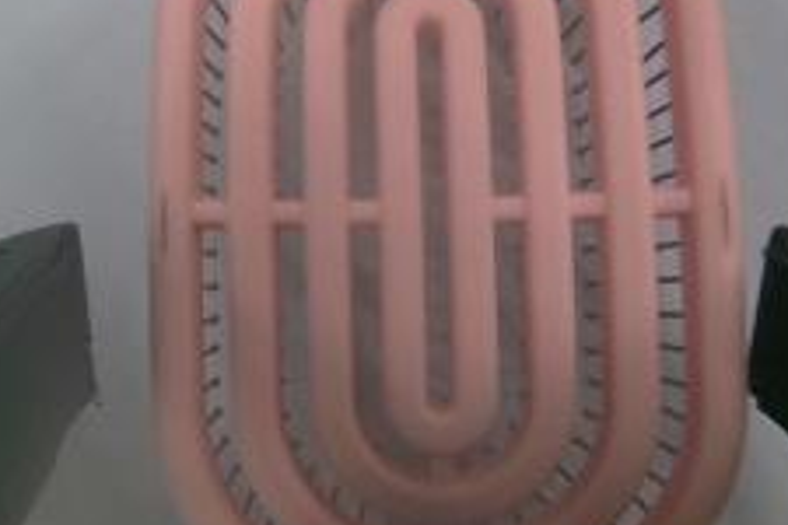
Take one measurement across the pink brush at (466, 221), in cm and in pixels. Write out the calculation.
True size ≈ 7.1 cm
Edges: (155, 229), (736, 215)
Size in the image = √((736 − 155)² + (229 − 215)²) = 581 px
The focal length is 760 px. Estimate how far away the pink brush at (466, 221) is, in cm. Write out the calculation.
Depth = focal length × true size ÷ size in the image = 760 × 7.1 ÷ 581 = 9.3 cm
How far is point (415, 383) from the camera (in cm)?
9.6
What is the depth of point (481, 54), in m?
0.10
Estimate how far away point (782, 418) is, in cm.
8.7
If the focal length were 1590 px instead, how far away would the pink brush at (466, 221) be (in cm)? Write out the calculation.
Depth = focal length × true size ÷ size in the image = 1590 × 7.1 ÷ 581 = 19.4 cm
